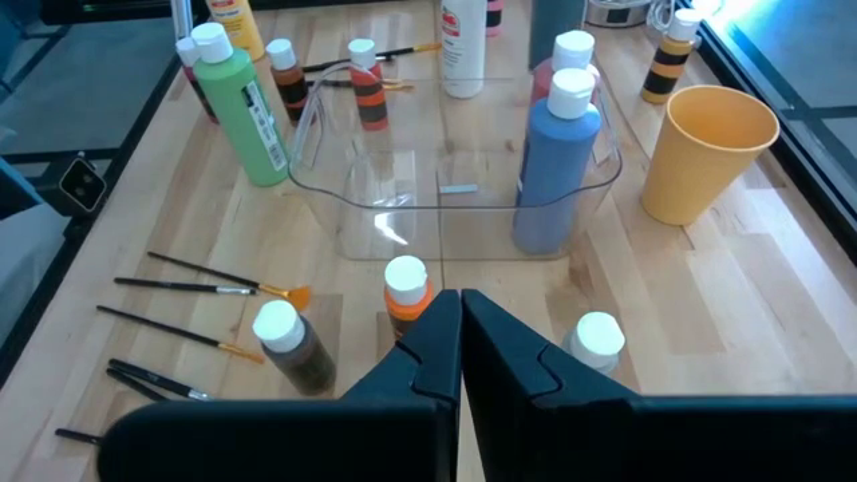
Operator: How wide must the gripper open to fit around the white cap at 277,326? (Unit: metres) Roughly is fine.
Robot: 0.03 metres.
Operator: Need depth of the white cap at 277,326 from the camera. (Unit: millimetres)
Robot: 262 millimetres.
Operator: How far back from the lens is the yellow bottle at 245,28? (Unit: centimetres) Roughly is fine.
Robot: 59 centimetres.
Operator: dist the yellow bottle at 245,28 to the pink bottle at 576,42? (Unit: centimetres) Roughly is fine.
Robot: 48 centimetres.
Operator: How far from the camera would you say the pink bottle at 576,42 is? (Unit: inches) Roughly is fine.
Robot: 12 inches.
